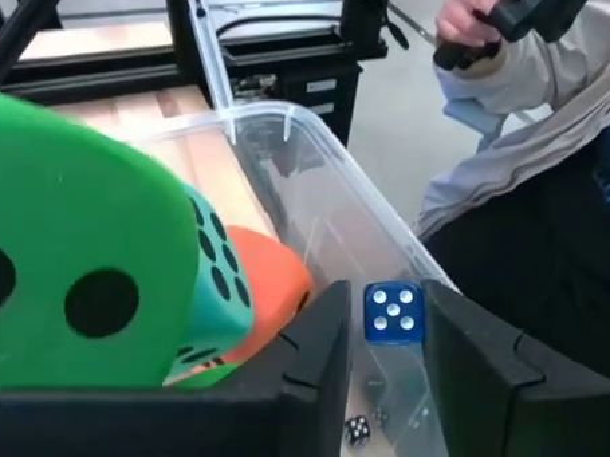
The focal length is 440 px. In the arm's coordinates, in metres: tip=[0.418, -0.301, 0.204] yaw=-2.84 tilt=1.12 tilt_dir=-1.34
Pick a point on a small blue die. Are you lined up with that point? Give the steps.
Small blue die: at (393, 312)
Where the gripper would land if it went straight down: (388, 295)
Offset right in the image ~ 0.000 m
Offset up in the image ~ -0.005 m
Image right, in the arm's axes = (cos(yaw), sin(yaw)) = (cos(-2.84), sin(-2.84)) = (-0.955, -0.297)
Image up, in the arm's axes = (-sin(yaw), cos(yaw)) = (0.297, -0.955)
Move = offset right * image right + offset up * image up = 0.000 * (-0.955, -0.297) + (-0.005) * (0.297, -0.955) = (-0.001, 0.005) m
Target = tip + move = (0.418, -0.301) + (-0.001, 0.005) = (0.417, -0.296) m
Distance to move = sqrt((-0.001)**2 + 0.005**2) = 0.005 m
Lined up (within 0.02 m)? 0.005 < 0.02, so yes
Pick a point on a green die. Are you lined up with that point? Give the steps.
Green die: at (23, 229)
Where the gripper would land if it went straight down: (388, 295)
Offset right in the image ~ -0.082 m
Offset up in the image ~ -0.001 m
Image right, in the arm's axes = (cos(yaw), sin(yaw)) = (cos(-2.84), sin(-2.84)) = (-0.955, -0.297)
Image up, in the arm's axes = (-sin(yaw), cos(yaw)) = (0.297, -0.955)
Move = offset right * image right + offset up * image up = -0.082 * (-0.955, -0.297) + (-0.001) * (0.297, -0.955) = (0.078, 0.025) m
Target = tip + move = (0.418, -0.301) + (0.078, 0.025) = (0.496, -0.276) m
Distance to move = sqrt(0.078**2 + 0.025**2) = 0.082 m
Lined up (within 0.02 m)? 0.082 >= 0.02, so no
